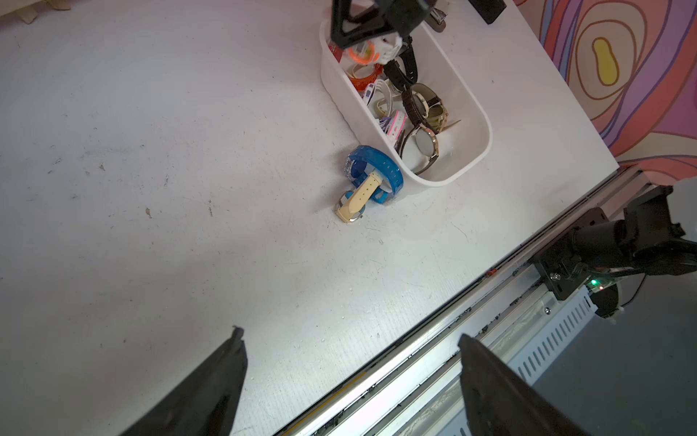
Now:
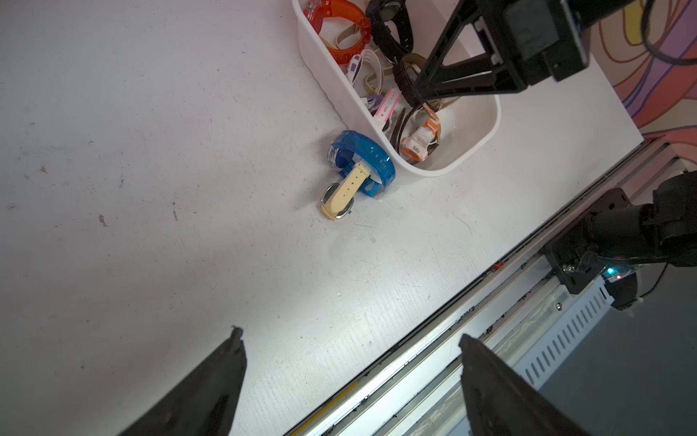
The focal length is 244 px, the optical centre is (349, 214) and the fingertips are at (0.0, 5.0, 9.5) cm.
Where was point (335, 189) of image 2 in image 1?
[351, 194]
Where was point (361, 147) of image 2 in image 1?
[375, 159]
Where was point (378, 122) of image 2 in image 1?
[390, 140]
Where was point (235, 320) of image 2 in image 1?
[258, 306]
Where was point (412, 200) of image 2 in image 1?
[416, 209]
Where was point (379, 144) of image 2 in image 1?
[390, 157]
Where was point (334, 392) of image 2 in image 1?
[345, 379]
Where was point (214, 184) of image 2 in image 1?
[244, 186]
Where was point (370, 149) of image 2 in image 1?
[383, 161]
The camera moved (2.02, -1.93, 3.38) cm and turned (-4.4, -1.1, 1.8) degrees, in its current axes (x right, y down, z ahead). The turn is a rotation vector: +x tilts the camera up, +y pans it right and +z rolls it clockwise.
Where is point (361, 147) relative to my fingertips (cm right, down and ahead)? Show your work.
Same point in image 1: (375, 159)
Lens distortion: small
Corrected for the turn = (375, 159) rotated by (4.4, 1.1, -1.8) degrees = (378, 138)
Disparity in x = 378 - 361 = 17 px
Pixels from centre = 378 - 349 = 29 px
Depth = (focal length · move right - pixels from centre · move ahead) / disparity = (244 · 2.02 - 29 · 3.38) / 17 = (492.88 - 98.02) / 17 = 394.86 / 17 = 23.2 cm
Right of the camera ≈ 1.2 cm
Down from the camera ≈ -6.0 cm
Offset = (right, down, depth) - fingertips = (1.2, -6.0, 23.2) - (0.0, 5.0, 9.5) = (1.2, -11.0, 13.7) cm
Between the fingers? no
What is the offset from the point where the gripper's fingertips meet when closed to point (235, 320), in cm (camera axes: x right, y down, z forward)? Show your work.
Same point in image 1: (258, 306)
Lens distortion: small
Corrected for the turn = (258, 306) rotated by (4.4, 1.1, -1.8) degrees = (268, 287)
Disparity in x = 268 - 235 = 33 px
Pixels from centre = 268 - 349 = -81 px
Depth = (focal length · move right - pixels from centre · move ahead) / disparity = (244 · 2.02 - (-81) · 3.38) / 33 = (492.88 - (-273.78)) / 33 = 766.66 / 33 = 23.2 cm
Right of the camera ≈ -10.9 cm
Down from the camera ≈ 9.4 cm
Offset = (right, down, depth) - fingertips = (-10.9, 9.4, 23.2) - (0.0, 5.0, 9.5) = (-10.9, 4.4, 13.7) cm
Between the fingers? no
